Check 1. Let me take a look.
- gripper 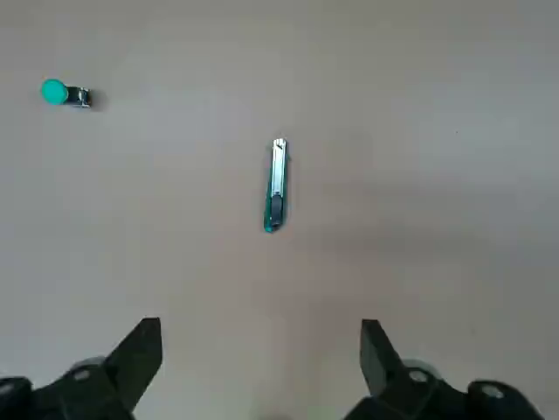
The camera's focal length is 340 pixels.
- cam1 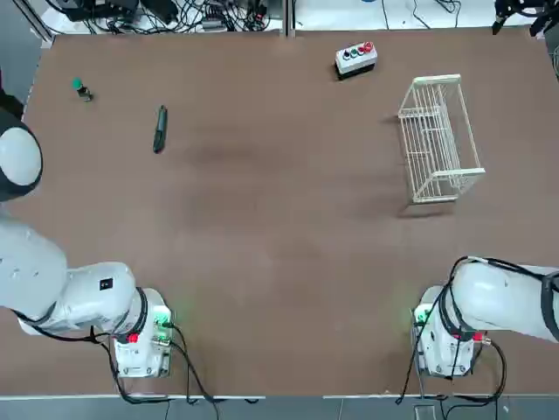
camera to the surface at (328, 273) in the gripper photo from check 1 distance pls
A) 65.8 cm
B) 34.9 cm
A) 65.8 cm
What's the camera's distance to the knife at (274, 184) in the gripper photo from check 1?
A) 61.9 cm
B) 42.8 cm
A) 61.9 cm
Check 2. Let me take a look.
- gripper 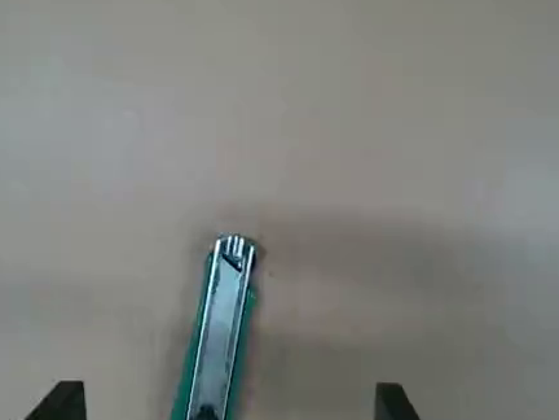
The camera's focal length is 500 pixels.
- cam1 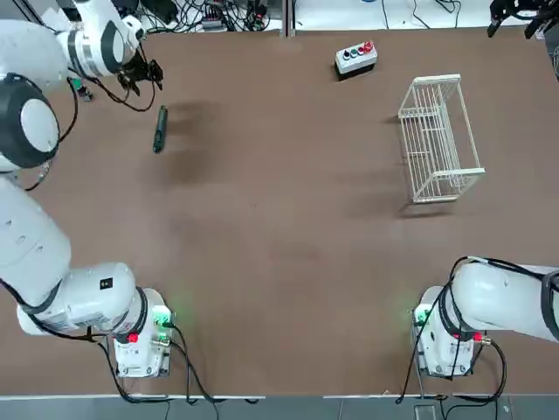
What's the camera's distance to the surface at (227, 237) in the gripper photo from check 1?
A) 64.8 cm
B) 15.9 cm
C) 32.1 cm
A) 64.8 cm
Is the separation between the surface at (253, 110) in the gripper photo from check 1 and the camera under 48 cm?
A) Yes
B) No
B) No
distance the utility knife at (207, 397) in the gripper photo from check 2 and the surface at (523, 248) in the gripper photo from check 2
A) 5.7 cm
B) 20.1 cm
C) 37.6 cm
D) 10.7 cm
B) 20.1 cm
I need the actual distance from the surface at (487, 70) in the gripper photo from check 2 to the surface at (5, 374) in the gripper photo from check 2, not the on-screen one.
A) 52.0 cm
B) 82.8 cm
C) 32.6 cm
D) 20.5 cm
C) 32.6 cm
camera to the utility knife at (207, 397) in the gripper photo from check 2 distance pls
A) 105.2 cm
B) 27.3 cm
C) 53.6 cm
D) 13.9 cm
B) 27.3 cm
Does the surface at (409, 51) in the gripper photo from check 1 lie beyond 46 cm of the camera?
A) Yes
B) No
A) Yes
